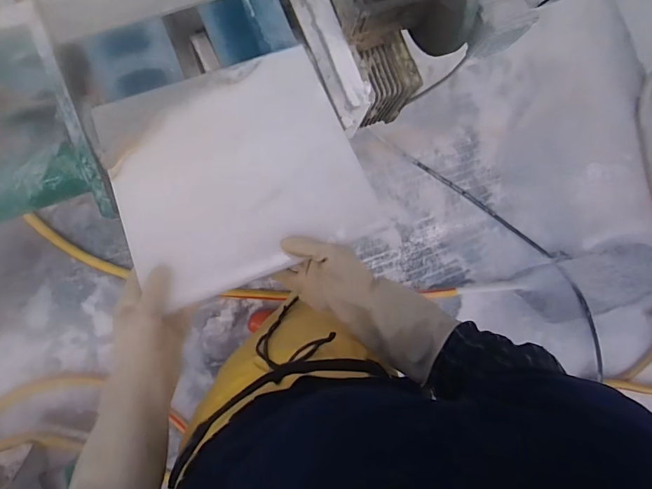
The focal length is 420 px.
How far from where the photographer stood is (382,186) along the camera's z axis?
1422 millimetres

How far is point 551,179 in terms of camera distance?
145.4cm

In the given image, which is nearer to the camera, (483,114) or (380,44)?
(380,44)

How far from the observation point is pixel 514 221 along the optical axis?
1481 mm

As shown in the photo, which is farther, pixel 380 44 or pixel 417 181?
pixel 417 181

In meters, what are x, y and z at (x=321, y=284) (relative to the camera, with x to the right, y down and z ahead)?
(-0.005, 0.047, 0.507)

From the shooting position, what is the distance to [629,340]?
1.375 metres

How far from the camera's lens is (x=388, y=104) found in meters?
0.749

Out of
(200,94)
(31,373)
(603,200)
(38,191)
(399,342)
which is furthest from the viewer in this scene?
(603,200)

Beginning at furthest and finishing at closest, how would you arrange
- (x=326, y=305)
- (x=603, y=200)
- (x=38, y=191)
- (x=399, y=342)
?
(x=603, y=200) → (x=38, y=191) → (x=326, y=305) → (x=399, y=342)

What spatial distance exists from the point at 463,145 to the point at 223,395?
124.4cm

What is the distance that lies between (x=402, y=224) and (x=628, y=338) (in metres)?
0.816

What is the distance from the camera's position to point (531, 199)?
1.461 meters

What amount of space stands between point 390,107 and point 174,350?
0.545m

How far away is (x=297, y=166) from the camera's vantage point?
55.2cm

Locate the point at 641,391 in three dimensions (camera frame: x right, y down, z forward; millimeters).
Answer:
(1053, 490, 1416)

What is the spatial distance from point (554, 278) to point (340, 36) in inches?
45.94

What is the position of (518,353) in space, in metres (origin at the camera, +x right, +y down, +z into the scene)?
(0.173, 0.098, 0.383)

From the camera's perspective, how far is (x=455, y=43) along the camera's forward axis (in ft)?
2.031

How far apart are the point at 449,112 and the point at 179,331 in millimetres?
1254

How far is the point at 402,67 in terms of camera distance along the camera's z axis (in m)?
0.699

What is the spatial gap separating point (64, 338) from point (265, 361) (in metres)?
1.032

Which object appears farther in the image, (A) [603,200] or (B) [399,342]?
(A) [603,200]
